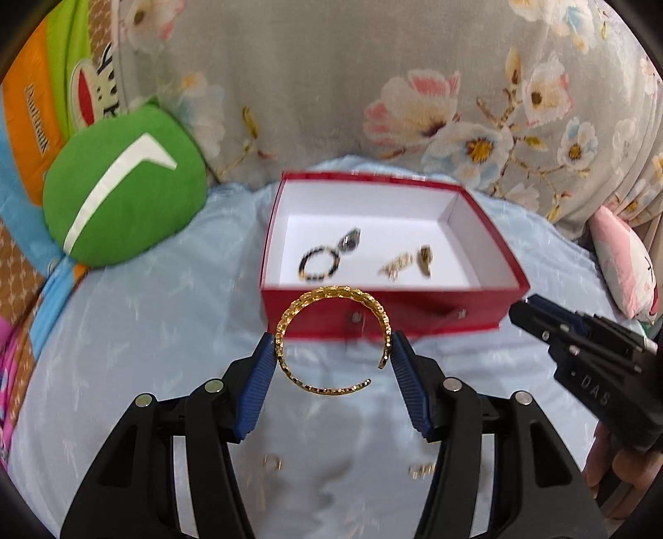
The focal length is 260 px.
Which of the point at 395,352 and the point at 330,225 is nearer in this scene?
the point at 395,352

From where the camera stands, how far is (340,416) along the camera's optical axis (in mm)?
223

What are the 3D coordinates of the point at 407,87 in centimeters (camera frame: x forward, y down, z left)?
(35.5, -32.3, -13.6)

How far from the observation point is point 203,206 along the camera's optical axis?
484 mm

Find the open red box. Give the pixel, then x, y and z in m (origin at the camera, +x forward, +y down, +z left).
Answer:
(407, 312), at (0.262, 0.047, -0.082)

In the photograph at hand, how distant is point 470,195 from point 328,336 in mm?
340

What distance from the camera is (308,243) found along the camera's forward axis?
0.41m

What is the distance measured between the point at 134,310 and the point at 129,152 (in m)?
0.28

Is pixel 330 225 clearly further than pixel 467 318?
Yes

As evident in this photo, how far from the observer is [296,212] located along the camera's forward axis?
448 millimetres

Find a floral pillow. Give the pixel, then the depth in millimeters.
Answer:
(373, 83), 356 millimeters

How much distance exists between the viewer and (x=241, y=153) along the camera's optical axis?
0.47m

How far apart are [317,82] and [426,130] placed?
0.749 ft

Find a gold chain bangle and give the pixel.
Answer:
[332, 299]

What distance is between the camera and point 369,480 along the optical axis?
0.17 metres

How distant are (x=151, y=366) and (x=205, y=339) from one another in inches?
3.21

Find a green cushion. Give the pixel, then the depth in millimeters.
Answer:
[120,195], 313 millimeters

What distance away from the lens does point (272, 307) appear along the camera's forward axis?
0.816ft

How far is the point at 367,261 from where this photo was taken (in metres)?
0.39

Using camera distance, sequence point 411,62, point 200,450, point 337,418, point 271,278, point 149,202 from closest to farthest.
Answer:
point 200,450 → point 337,418 → point 271,278 → point 411,62 → point 149,202

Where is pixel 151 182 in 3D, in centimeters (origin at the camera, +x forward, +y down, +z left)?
(35.5, -15.6, 32.1)
